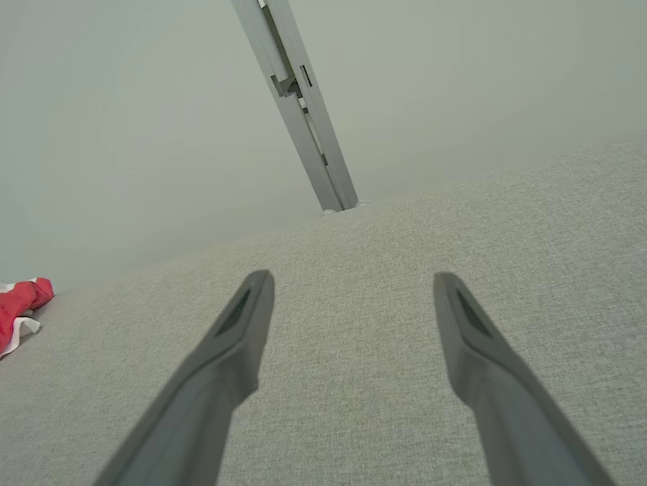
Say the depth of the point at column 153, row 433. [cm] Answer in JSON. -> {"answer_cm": 6.4}
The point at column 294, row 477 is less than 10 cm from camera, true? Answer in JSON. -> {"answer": false}
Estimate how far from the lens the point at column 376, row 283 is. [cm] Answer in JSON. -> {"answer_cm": 31.7}
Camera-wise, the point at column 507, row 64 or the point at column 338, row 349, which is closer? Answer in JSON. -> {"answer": "point at column 338, row 349"}
